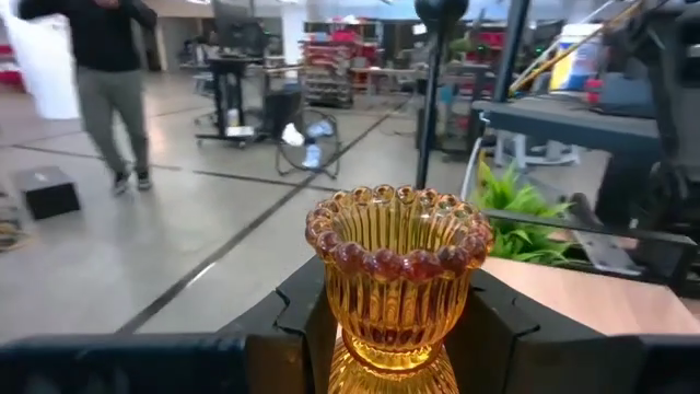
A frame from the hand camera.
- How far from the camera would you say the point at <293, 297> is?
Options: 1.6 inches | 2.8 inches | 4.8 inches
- 2.8 inches
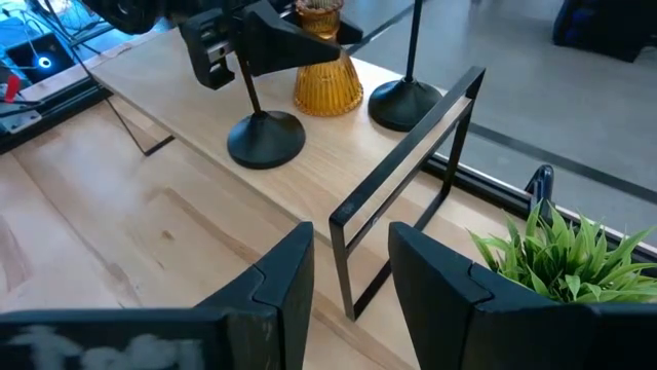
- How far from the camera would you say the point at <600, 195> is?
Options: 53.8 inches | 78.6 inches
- 53.8 inches
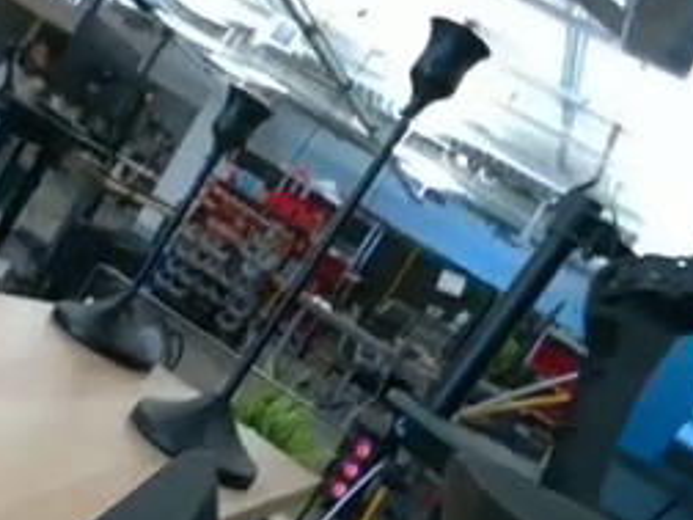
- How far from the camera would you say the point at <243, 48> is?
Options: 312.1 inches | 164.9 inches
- 164.9 inches
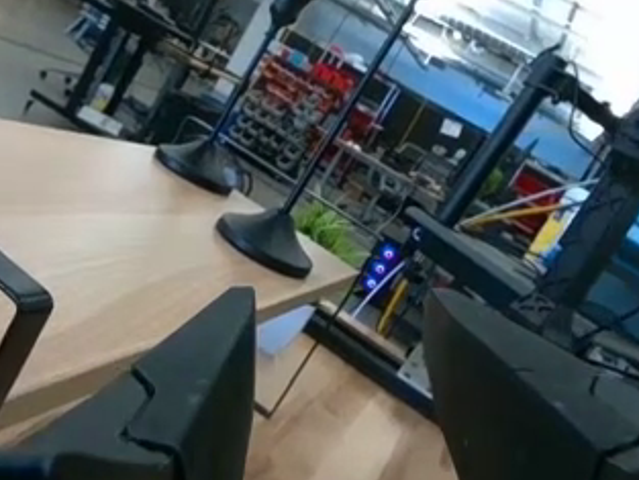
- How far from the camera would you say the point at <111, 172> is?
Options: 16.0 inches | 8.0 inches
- 16.0 inches
